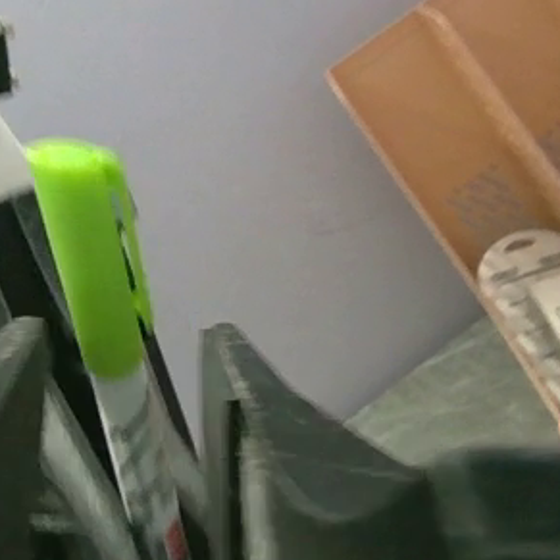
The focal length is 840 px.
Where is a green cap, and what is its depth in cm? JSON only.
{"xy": [77, 172], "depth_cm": 13.3}
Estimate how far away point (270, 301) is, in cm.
75.6
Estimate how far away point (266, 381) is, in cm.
10.7
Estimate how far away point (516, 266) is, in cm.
60.6
